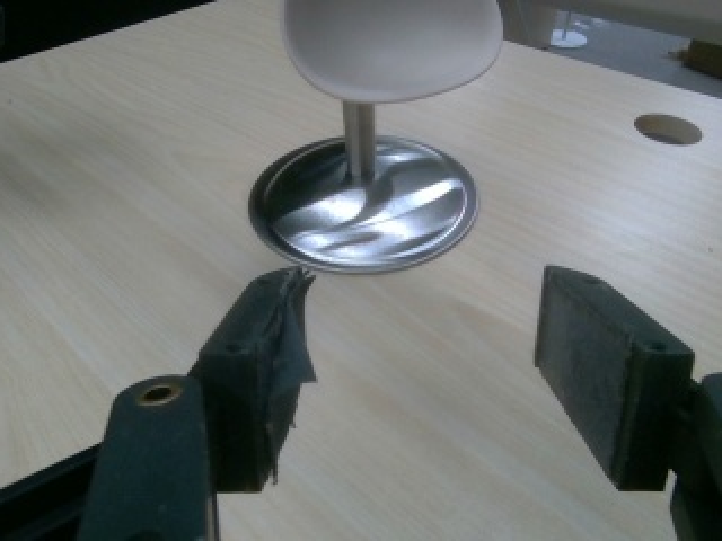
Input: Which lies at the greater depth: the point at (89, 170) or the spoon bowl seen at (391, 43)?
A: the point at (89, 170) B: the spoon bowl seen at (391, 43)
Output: A
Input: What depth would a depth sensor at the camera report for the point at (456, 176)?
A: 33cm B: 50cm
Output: A
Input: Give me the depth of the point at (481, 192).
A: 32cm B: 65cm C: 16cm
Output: A
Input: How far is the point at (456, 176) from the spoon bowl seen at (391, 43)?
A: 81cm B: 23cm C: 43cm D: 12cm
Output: D
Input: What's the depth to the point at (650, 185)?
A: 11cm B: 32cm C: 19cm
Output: B
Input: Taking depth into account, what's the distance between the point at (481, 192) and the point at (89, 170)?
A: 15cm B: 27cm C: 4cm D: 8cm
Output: B
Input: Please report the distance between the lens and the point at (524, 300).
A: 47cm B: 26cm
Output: B
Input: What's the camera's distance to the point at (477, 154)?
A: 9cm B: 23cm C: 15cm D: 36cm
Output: D
